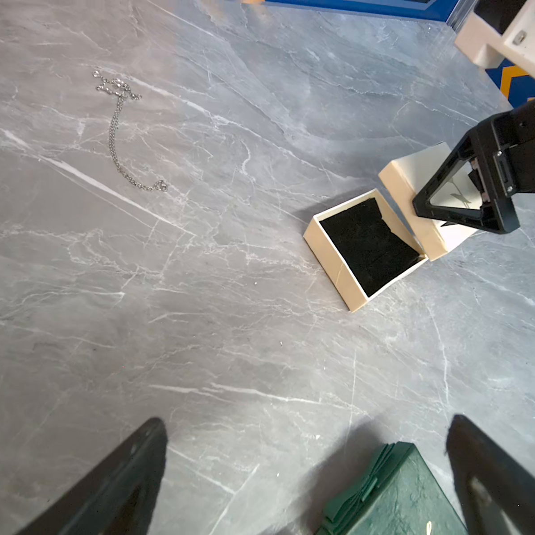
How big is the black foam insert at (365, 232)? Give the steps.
Actual span ≈ 7.5 cm
Edge pixels: (349, 207), (394, 277)
Span in the image = √((394 − 349)² + (277 − 207)²) = 83 px
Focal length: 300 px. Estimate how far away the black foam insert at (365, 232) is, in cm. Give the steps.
Distance = focal length × actual span / span in the image = 300 × 7.5 / 83 = 27.1 cm
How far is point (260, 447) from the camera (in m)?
0.211
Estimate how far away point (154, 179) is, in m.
0.269
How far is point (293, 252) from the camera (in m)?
0.283
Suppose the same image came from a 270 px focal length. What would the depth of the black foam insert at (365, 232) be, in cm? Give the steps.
Distance = focal length × actual span / span in the image = 270 × 7.5 / 83 = 24.4 cm
